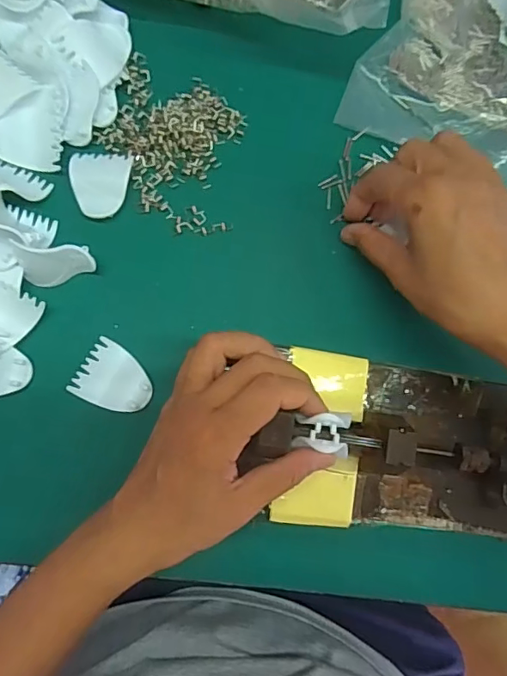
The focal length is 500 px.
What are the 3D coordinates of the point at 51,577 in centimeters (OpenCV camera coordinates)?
(-11.0, 13.0, 27.4)

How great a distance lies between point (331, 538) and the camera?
31.8 cm

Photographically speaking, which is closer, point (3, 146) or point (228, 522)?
point (228, 522)

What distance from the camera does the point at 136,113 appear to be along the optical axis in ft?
1.109

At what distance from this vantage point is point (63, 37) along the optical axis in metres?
0.316

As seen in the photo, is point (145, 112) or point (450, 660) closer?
point (145, 112)

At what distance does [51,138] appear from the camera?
1.058 ft

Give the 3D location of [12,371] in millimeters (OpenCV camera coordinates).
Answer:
(-149, 20, 311)

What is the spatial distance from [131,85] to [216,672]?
400 mm

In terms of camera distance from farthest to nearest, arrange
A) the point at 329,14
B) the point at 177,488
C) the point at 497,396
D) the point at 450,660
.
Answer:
the point at 450,660
the point at 497,396
the point at 329,14
the point at 177,488

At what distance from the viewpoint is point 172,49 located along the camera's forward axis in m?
0.348

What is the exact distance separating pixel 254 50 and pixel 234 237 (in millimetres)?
137

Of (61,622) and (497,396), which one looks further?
(497,396)

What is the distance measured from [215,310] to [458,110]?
0.224 m

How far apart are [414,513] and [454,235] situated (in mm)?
175

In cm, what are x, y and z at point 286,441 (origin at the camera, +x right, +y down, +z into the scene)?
(1.8, 5.6, 27.4)

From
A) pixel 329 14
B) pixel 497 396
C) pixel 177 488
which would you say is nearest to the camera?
pixel 177 488

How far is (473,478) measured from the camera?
0.323m

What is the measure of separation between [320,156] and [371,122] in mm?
45

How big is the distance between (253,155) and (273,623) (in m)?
0.349

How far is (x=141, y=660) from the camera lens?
35.3cm

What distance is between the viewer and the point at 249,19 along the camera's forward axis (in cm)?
35.7

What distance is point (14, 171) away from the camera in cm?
32.8
